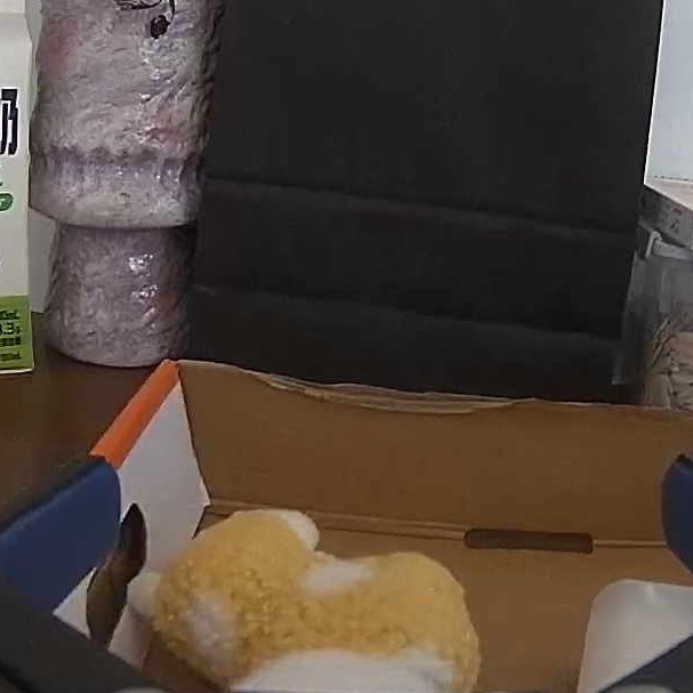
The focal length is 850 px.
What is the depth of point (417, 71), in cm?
47.7
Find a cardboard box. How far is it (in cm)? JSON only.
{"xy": [540, 501], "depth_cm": 36.2}
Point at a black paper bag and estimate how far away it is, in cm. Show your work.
Position in the image: (432, 120)
Edge pixels: (220, 49), (651, 98)
Span in the image = sqrt((651 - 220)**2 + (98 - 49)**2) = 434 px
Real span ~ 25.0 cm
Distance = focal length * real span / span in the image = 850 * 25.0 / 434 = 49.0 cm
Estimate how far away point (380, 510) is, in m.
0.364
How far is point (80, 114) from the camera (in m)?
0.480
